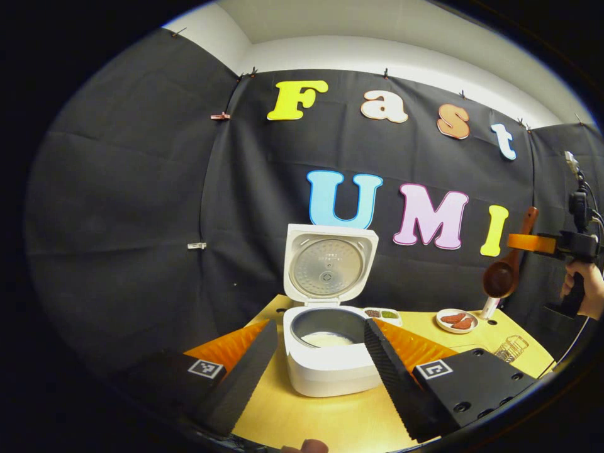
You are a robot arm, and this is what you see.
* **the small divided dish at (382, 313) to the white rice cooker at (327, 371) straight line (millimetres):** 577
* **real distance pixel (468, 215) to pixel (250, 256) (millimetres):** 1084
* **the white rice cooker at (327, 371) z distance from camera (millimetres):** 251
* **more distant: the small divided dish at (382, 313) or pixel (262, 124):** pixel (262, 124)
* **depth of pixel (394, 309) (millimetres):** 820
